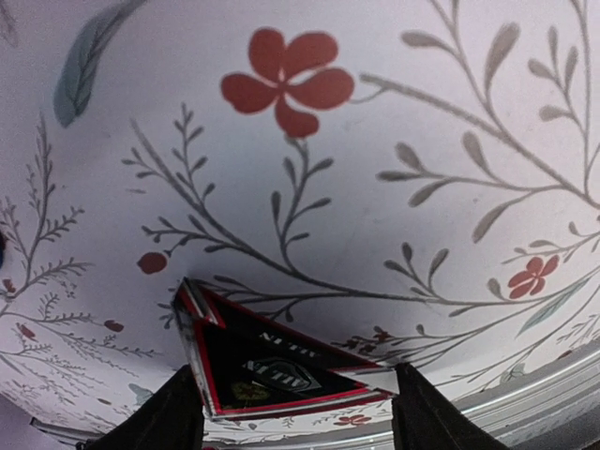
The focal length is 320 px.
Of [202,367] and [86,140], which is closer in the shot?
[86,140]

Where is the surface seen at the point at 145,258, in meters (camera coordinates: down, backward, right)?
(0.009, -0.069, -0.035)

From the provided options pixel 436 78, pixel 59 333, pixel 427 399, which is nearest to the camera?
pixel 436 78

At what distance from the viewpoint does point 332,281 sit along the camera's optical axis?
0.230ft

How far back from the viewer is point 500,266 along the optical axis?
67 millimetres

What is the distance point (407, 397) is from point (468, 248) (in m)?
0.047

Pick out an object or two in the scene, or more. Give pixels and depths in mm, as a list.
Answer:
- table (375, 141): 52 mm
- triangle token (273, 370): 80 mm

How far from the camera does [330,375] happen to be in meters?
0.083

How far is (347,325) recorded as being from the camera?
79 millimetres

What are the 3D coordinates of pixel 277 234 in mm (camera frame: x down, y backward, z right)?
(3, -64, -4)

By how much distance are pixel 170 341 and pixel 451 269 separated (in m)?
0.081

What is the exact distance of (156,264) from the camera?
0.229 feet

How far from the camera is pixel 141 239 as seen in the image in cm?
6.6

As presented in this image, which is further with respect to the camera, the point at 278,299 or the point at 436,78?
the point at 278,299

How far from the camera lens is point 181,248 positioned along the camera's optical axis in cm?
6.7

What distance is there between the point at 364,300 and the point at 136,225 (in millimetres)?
55

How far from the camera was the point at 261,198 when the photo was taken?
59 millimetres

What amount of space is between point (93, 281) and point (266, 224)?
2.14 inches
